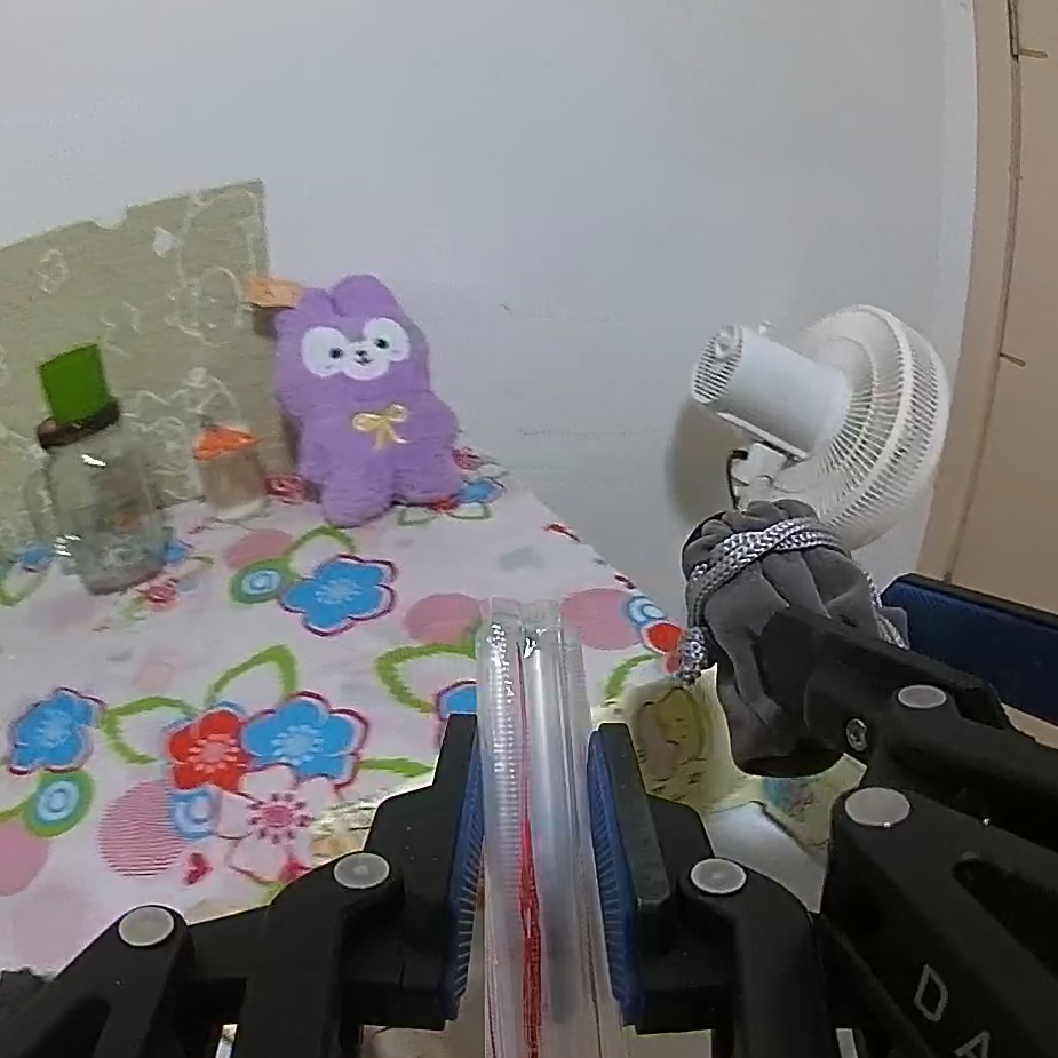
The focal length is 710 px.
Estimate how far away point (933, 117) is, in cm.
79.9
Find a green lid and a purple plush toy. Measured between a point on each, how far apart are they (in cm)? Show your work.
Green lid: at (74, 379), depth ~ 41.5 cm
Purple plush toy: at (354, 389), depth ~ 53.6 cm
Offset in the image plane ~ 18.5 cm
Depth offset = 53.6 - 41.5 = 12.1 cm
Distance = sqrt(offset in the image plane**2 + depth offset**2) = sqrt(18.5**2 + 12.1**2) = 22.1 cm
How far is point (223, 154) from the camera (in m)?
0.495
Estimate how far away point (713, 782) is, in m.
0.270
